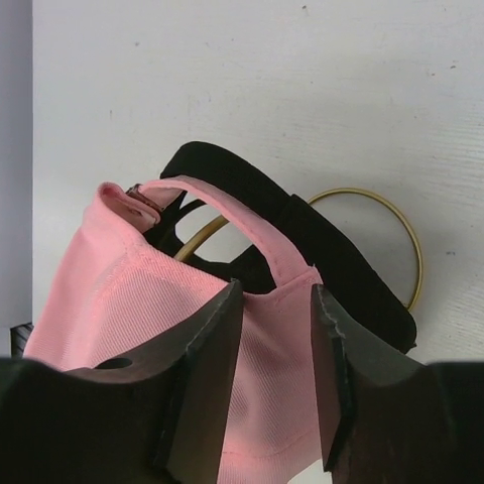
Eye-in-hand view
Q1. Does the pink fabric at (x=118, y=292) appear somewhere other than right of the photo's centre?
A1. yes

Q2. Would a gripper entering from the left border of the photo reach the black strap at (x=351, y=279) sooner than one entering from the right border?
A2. no

